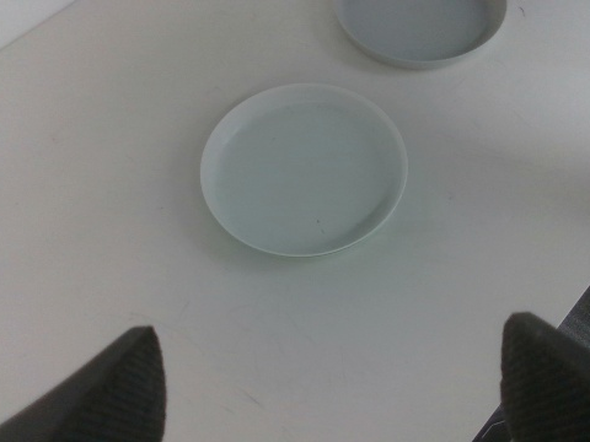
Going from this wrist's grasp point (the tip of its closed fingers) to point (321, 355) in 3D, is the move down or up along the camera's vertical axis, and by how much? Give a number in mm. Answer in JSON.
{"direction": "down", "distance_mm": 77}

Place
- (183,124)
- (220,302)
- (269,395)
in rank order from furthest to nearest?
1. (183,124)
2. (220,302)
3. (269,395)

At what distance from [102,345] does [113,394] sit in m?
0.395

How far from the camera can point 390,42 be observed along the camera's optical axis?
0.613 metres

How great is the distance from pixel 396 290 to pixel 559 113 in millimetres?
254

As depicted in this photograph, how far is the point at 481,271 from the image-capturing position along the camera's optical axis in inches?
18.56

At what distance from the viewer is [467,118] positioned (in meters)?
0.552

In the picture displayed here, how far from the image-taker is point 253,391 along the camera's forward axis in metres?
0.438

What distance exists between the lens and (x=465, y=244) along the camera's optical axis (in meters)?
0.485

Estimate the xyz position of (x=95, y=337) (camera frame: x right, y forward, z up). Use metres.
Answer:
(-0.164, 0.466, -0.095)

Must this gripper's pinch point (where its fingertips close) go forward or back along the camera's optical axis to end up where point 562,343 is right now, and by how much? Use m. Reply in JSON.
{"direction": "back", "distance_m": 0.020}

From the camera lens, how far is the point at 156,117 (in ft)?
1.924

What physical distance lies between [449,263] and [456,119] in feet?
0.524

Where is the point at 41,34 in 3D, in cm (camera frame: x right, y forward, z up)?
(-28.9, 65.2, 21.3)

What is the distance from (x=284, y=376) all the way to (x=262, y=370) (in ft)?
0.060

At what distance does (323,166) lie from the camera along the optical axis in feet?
1.753

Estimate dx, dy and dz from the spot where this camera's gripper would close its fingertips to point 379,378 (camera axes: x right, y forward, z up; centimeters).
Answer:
(5.7, 31.7, -9.3)

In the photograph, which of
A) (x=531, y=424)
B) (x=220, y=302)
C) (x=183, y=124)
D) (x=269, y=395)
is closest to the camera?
(x=531, y=424)

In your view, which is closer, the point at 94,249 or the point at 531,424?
the point at 531,424

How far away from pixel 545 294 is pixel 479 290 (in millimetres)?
53

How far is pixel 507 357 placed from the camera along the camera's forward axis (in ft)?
0.376

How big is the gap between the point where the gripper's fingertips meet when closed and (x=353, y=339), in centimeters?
34.2

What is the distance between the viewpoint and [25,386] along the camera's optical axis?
44.9 centimetres

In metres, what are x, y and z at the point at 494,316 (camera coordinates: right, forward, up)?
(0.164, 0.453, -0.078)

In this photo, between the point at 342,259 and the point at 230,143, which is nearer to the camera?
the point at 342,259

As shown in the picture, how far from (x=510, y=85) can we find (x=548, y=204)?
0.144 metres

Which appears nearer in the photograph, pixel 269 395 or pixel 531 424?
pixel 531 424
